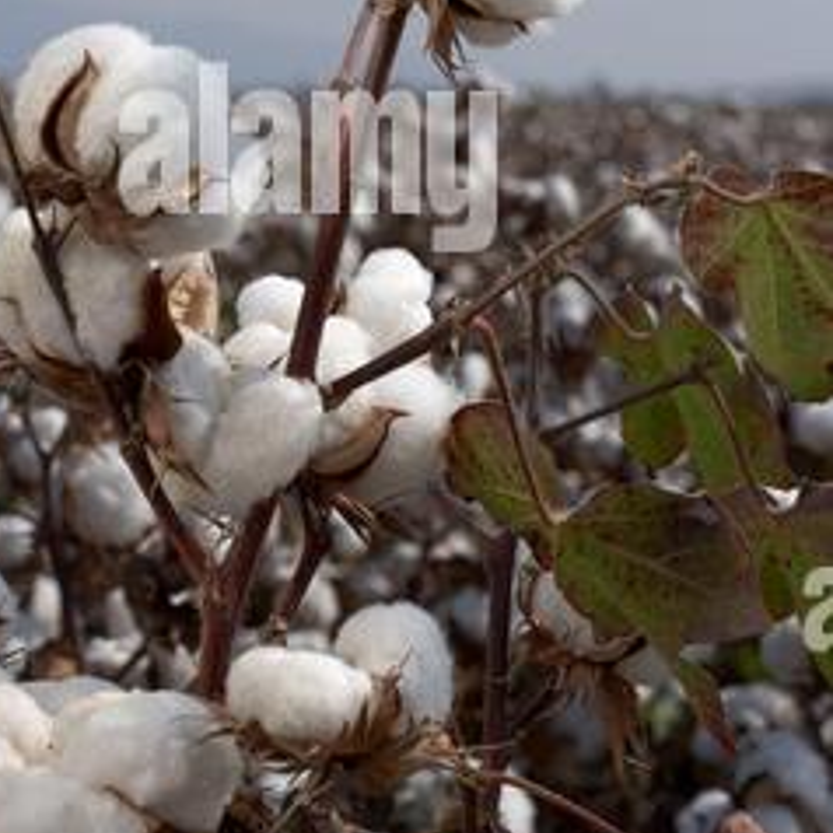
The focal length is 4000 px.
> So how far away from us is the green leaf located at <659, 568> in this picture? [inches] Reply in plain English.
Roughly 46.0 in.
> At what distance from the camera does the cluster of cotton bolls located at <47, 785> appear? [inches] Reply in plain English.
Close to 42.4 in.
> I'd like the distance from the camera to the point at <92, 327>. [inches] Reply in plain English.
It's about 44.8 in away.
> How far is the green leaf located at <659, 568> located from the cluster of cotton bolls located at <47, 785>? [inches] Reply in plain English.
Somewhere around 8.0 in.
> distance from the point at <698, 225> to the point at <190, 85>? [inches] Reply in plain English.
7.2 in or so.
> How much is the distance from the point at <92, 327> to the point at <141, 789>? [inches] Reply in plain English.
Straight line: 5.5 in.
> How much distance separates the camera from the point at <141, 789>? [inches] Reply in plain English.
42.2 in, roughly.
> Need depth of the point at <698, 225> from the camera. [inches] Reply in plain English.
It's about 47.8 in away.
